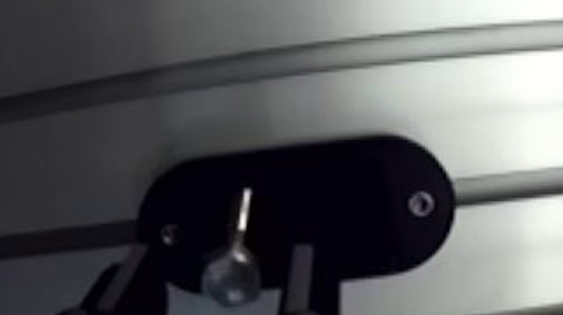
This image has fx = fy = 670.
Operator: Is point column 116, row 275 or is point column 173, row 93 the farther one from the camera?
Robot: I'd go with point column 173, row 93.
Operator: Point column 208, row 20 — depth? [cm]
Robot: The camera is 22 cm from point column 208, row 20.
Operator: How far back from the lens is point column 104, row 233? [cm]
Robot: Looks like 24 cm.
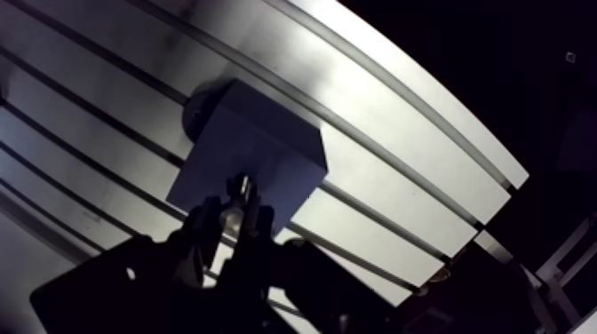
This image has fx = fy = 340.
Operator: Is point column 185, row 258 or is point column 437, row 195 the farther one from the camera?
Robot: I'd go with point column 437, row 195.
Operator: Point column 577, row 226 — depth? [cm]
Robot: The camera is 153 cm from point column 577, row 226.
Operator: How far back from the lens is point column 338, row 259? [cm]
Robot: Looks like 32 cm.
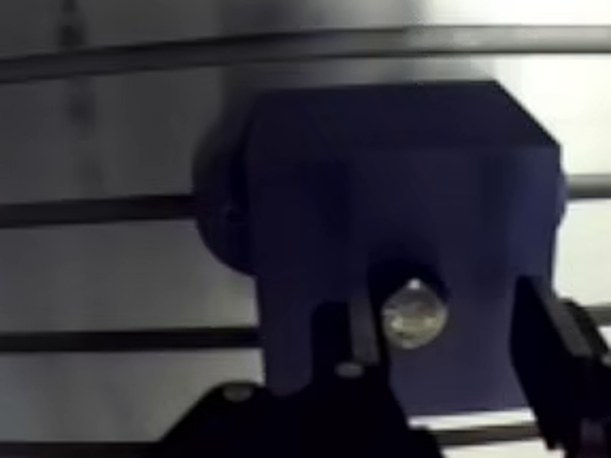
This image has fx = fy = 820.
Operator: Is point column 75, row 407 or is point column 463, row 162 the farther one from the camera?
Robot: I'd go with point column 75, row 407.
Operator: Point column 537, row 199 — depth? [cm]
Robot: The camera is 19 cm from point column 537, row 199.
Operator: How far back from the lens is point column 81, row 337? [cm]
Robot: Looks like 29 cm.
